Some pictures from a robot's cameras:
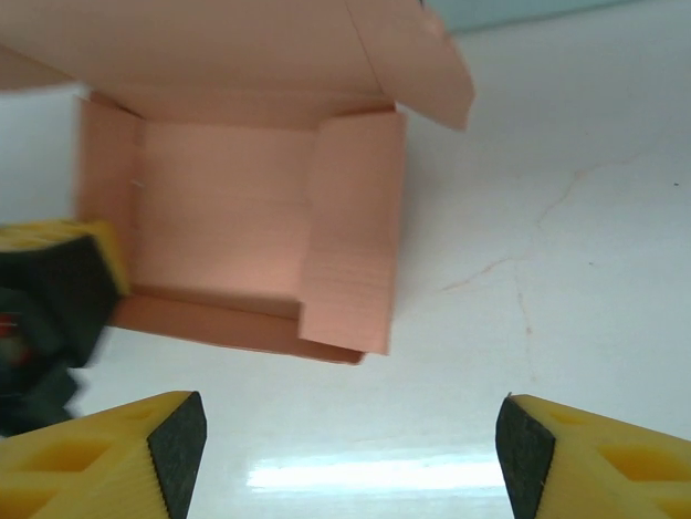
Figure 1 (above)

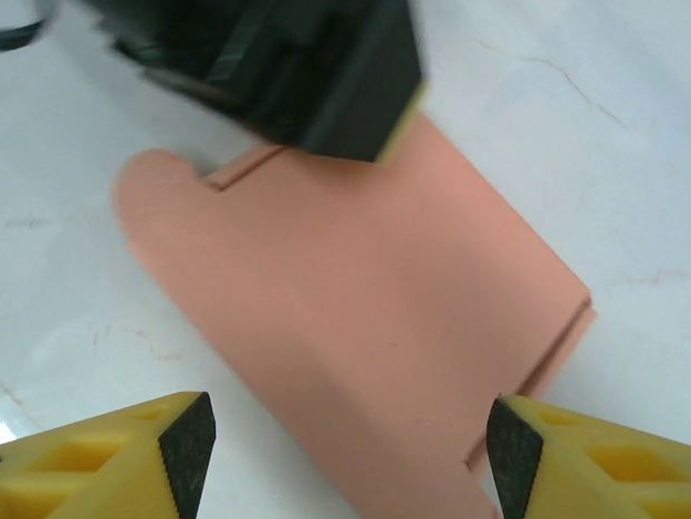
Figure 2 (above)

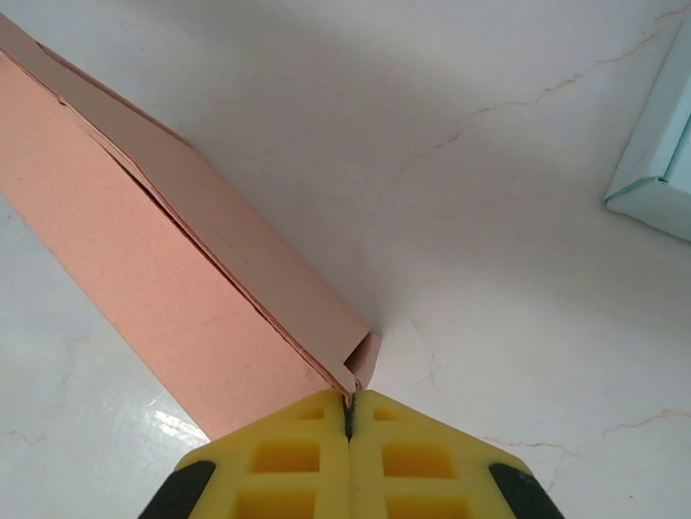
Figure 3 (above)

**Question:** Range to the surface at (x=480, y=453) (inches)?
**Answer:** About 2.6 inches

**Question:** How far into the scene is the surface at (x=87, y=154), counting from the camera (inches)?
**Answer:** About 5.4 inches

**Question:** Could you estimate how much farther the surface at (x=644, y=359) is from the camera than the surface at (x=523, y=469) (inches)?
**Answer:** About 5.5 inches

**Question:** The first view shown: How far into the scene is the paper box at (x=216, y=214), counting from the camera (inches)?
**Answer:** About 9.3 inches

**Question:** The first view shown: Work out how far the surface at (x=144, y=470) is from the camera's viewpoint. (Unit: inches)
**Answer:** About 2.7 inches

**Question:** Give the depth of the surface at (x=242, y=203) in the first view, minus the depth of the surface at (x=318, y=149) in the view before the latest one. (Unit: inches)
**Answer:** 3.9 inches

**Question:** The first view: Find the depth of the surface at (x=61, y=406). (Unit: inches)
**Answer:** About 5.9 inches

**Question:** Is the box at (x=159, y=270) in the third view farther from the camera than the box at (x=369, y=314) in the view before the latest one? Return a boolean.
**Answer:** False

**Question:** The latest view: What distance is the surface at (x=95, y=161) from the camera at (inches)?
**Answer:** About 5.4 inches

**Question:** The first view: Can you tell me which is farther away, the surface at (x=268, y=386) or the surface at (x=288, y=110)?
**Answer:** The surface at (x=268, y=386)

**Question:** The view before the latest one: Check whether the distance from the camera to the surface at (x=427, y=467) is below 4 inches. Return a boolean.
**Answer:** False

